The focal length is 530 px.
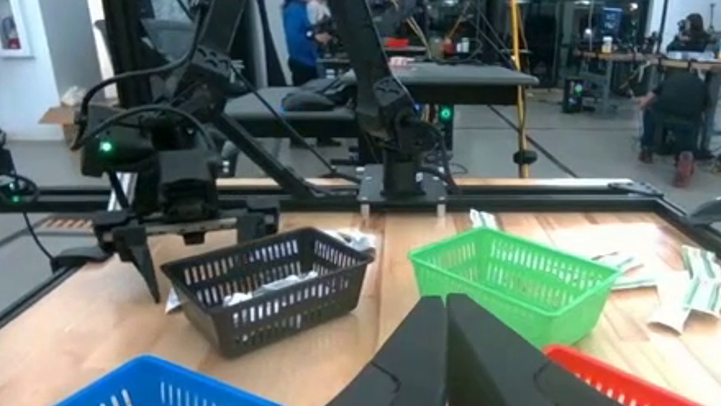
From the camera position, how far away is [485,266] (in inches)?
21.24

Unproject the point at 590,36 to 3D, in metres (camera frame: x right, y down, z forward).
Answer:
(1.761, -1.271, 3.982)

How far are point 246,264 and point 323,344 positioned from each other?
0.405 ft

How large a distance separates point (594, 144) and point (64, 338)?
12.860ft

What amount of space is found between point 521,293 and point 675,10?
415.1 cm

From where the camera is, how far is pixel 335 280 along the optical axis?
1.519ft

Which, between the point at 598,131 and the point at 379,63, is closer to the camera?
the point at 379,63

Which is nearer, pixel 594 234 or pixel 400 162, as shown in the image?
pixel 594 234

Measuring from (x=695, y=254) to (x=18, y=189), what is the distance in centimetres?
94.5

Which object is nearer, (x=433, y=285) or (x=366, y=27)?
(x=433, y=285)

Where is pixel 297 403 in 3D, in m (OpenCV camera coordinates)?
(-0.044, 0.142, 0.374)

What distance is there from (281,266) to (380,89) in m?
0.289

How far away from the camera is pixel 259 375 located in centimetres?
40.7

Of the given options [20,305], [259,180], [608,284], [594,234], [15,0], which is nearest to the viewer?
[608,284]

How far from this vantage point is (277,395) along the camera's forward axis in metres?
0.383

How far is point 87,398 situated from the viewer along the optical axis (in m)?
0.306

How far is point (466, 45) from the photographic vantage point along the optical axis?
159.8 cm

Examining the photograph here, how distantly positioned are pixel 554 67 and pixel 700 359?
4155mm

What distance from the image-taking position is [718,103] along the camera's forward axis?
355.7cm

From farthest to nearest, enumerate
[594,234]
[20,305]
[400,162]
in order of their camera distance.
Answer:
[400,162] → [594,234] → [20,305]

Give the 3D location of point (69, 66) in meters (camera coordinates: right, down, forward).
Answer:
(-2.216, -1.044, 4.273)

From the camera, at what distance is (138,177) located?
58.1 cm

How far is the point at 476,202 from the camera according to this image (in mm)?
763
